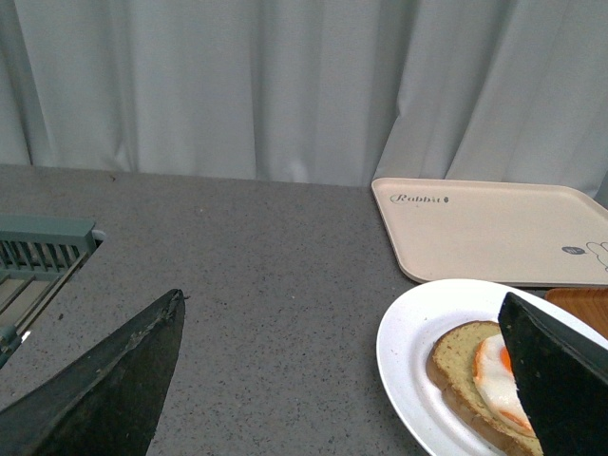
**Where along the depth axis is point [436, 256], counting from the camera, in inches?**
20.0 inches.

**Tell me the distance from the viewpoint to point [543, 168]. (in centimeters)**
66.5 centimeters.

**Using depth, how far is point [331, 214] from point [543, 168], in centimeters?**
40.0 centimeters.

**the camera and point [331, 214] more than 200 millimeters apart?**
Yes.

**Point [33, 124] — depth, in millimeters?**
639 millimeters.

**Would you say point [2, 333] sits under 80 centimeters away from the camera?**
Yes.

